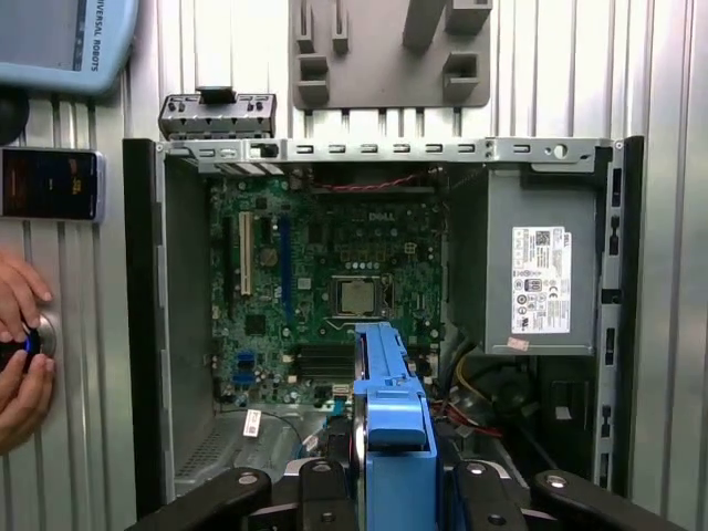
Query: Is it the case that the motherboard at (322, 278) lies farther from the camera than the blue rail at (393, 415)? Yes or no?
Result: Yes.
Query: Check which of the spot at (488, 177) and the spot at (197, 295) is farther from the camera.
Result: spot at (197, 295)
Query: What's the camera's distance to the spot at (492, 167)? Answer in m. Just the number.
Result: 0.31
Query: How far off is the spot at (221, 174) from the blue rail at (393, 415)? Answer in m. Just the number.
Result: 0.37
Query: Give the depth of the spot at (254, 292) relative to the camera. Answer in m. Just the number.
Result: 0.46
